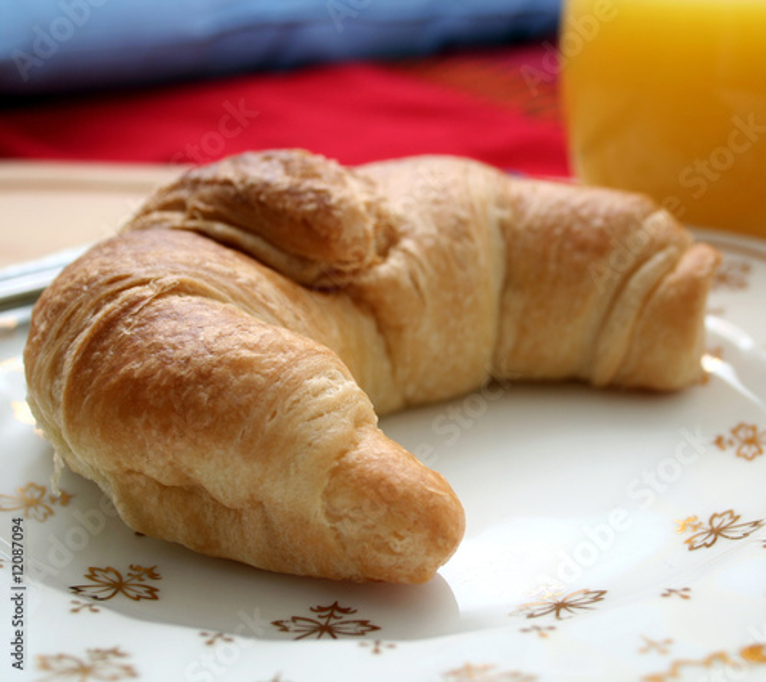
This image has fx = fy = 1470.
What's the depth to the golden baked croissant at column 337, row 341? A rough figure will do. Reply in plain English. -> The camera is 10 inches from the golden baked croissant at column 337, row 341.
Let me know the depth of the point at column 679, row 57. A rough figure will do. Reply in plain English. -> 13 inches or so.
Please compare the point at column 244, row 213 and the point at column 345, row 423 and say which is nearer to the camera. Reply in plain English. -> The closer one is the point at column 345, row 423.
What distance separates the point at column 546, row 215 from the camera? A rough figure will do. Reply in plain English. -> Roughly 12 inches from the viewpoint.
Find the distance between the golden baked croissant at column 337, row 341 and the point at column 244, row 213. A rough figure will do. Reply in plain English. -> Best guess: 1 inch.
